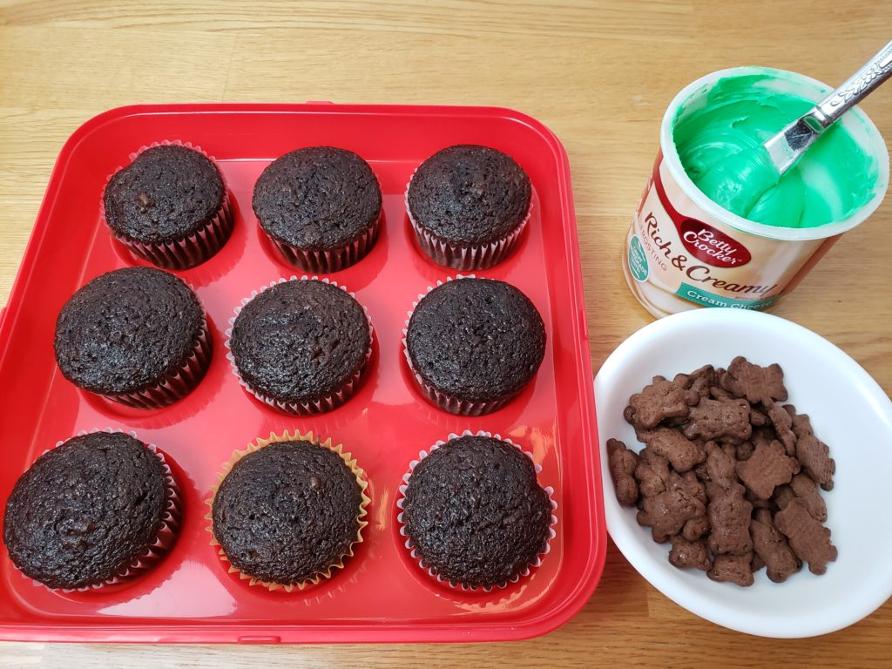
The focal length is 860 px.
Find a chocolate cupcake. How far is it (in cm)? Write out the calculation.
Pixel: (289, 510)
Endpoints: (221, 558), (355, 462)
Apparent size = sqrt((355 - 221)**2 + (558 - 462)**2) = 165 px
Real size ~ 6.6 cm
Distance = focal length * real size / apparent size = 860 * 6.6 / 165 = 34.4 cm
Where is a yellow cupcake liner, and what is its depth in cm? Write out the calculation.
Pixel: (260, 446)
Endpoints: (238, 577), (338, 444)
Apparent size = sqrt((338 - 238)**2 + (577 - 444)**2) = 166 px
Real size ~ 7.1 cm
Distance = focal length * real size / apparent size = 860 * 7.1 / 166 = 36.8 cm
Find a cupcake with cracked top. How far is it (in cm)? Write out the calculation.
Pixel: (134, 337)
Endpoints: (56, 330), (211, 346)
Apparent size = sqrt((211 - 56)**2 + (346 - 330)**2) = 156 px
Real size ~ 6.8 cm
Distance = focal length * real size / apparent size = 860 * 6.8 / 156 = 37.5 cm
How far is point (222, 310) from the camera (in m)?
0.409
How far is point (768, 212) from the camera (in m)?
0.364
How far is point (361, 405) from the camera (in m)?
0.390
